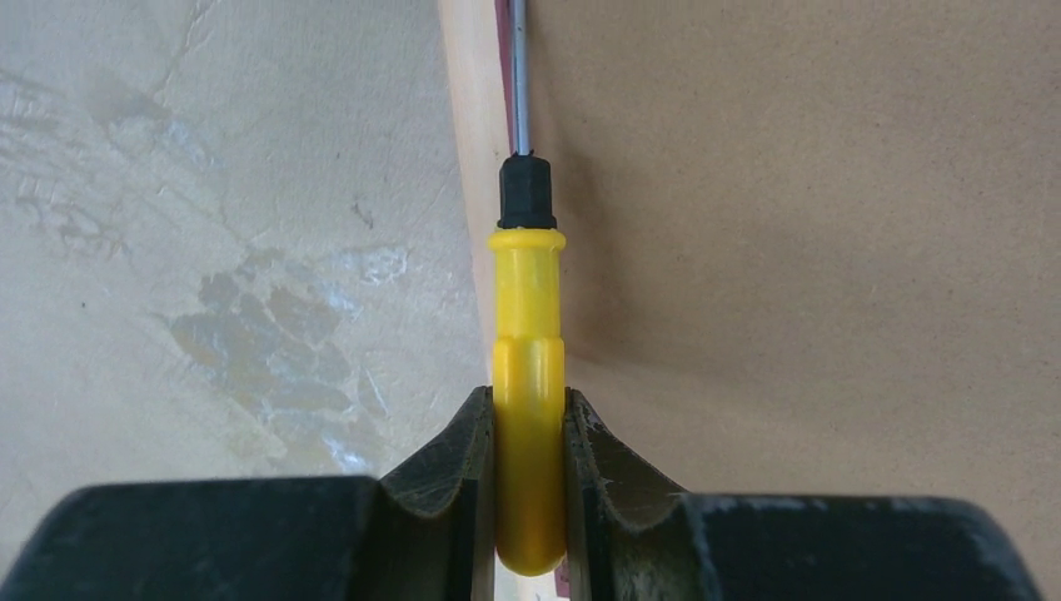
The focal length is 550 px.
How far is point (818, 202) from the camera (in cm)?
14.4
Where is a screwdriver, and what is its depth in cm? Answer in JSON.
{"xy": [524, 243], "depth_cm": 12.6}
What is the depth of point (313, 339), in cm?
20.5
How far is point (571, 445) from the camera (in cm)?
10.2
